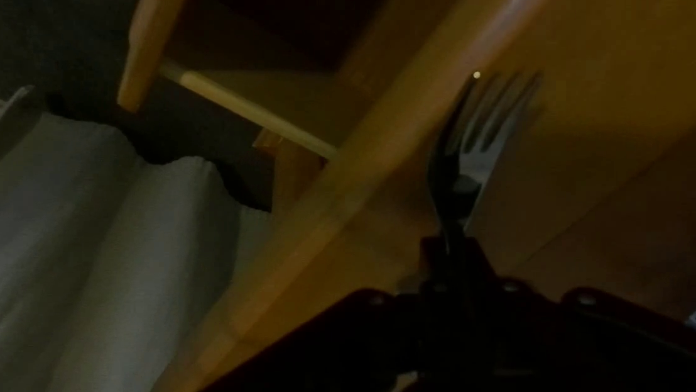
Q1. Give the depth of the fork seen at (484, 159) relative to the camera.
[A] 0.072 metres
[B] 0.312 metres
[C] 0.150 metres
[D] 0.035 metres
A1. C

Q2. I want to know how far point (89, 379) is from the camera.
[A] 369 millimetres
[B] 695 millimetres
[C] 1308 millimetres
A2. B

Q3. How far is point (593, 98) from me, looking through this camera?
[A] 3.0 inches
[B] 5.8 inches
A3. B

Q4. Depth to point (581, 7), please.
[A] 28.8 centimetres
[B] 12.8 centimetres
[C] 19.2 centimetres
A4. B

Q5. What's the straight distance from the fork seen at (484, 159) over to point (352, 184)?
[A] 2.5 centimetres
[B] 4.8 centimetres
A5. B

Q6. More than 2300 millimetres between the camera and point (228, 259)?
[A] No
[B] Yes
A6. A

